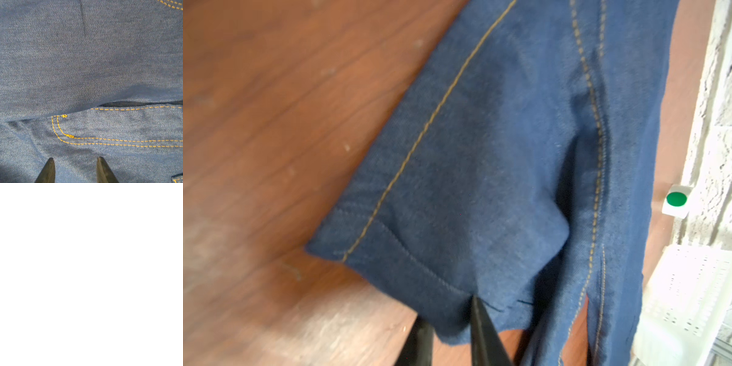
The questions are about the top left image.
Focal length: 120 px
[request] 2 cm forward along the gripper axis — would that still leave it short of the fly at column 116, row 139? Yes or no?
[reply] Yes.
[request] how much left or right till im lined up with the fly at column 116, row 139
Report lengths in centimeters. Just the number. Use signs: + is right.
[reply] 5.0
